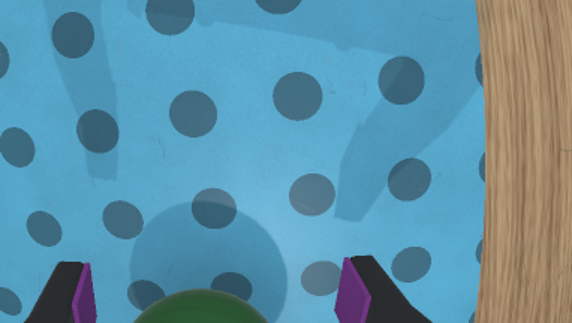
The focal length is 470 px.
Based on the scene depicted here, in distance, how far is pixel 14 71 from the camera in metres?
0.139

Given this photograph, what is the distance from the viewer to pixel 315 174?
155mm

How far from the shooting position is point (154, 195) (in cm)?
15.6

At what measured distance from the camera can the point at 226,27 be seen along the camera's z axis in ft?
0.452

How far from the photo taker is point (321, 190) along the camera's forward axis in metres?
0.157

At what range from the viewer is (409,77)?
14.5cm
